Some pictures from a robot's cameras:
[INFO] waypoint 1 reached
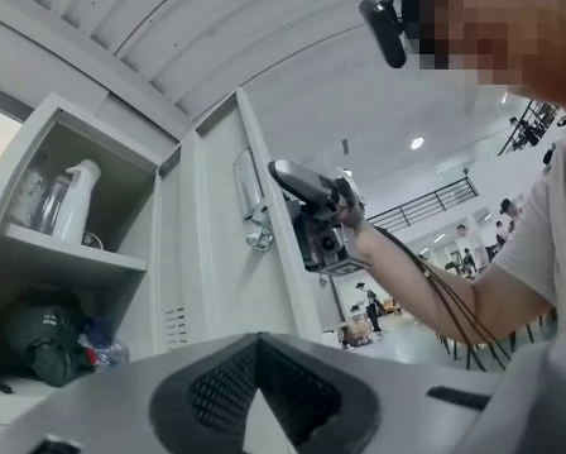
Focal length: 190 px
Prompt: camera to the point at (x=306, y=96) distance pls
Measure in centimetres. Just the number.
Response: 136.9

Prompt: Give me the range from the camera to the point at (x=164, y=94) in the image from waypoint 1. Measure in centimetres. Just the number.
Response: 102.2

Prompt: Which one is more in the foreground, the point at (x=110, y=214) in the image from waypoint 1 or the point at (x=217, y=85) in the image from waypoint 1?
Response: point at (x=110, y=214) in the image from waypoint 1

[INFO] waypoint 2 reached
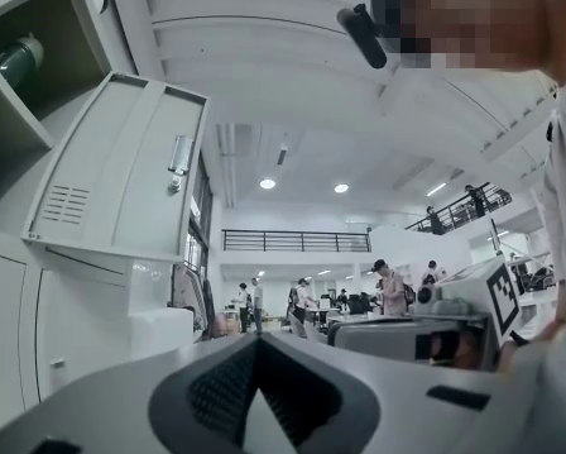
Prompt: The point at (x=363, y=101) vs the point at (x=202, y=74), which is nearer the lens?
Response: point at (x=202, y=74)

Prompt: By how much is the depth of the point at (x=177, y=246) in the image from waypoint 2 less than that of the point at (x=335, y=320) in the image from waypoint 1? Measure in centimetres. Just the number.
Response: 21.8

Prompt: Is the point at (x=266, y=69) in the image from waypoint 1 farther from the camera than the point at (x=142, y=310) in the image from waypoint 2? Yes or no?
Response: Yes.

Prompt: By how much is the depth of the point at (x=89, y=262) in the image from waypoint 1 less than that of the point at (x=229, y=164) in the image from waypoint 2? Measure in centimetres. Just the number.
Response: 486.7

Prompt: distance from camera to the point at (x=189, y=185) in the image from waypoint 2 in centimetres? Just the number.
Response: 32.2

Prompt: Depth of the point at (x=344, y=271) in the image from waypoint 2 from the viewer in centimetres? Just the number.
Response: 625.2

